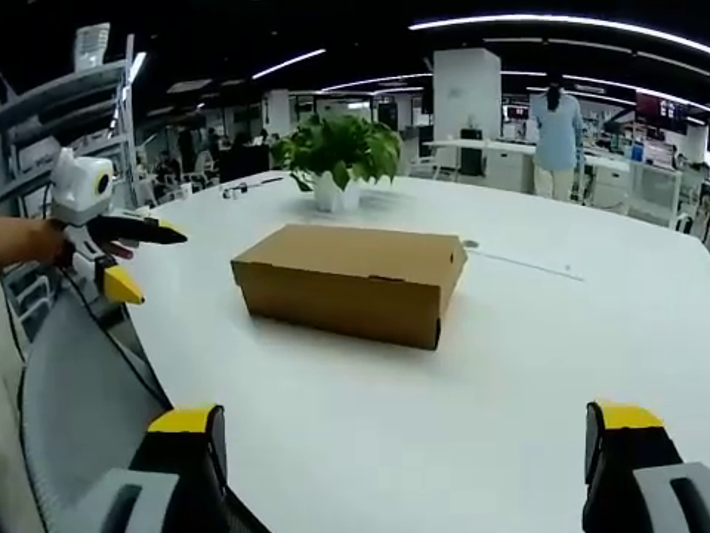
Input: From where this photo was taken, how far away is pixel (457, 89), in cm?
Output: Close to 499.4 cm.
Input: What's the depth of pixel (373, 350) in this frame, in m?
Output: That's 0.373 m.
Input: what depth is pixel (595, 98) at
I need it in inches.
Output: 163.6 in.
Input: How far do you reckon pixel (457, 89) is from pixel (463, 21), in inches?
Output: Around 74.7 in, point to point.
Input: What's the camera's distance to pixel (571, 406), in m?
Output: About 0.240 m.
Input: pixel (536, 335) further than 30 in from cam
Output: No.
